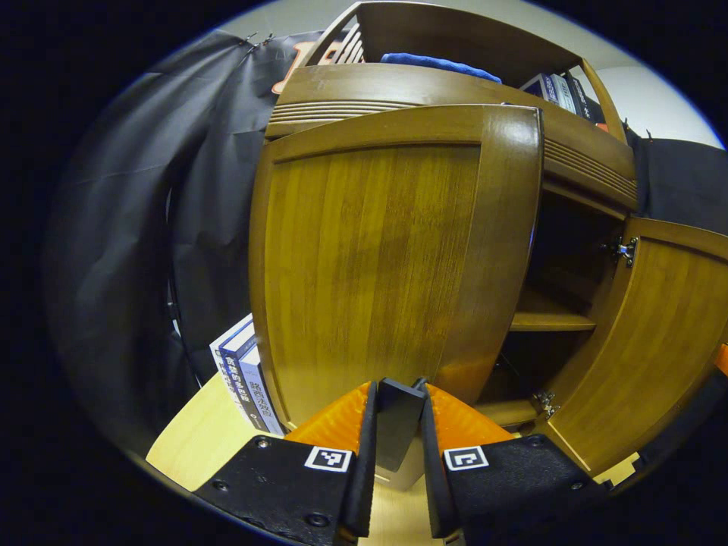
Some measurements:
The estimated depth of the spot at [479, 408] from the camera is 40 cm.
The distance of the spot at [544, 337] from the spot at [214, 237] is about 86 cm.
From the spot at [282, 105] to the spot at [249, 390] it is 48 cm.
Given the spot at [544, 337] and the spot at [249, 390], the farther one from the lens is the spot at [544, 337].
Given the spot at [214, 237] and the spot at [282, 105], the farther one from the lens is the spot at [214, 237].
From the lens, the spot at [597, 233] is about 27 cm away.
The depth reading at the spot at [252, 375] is 33 cm.
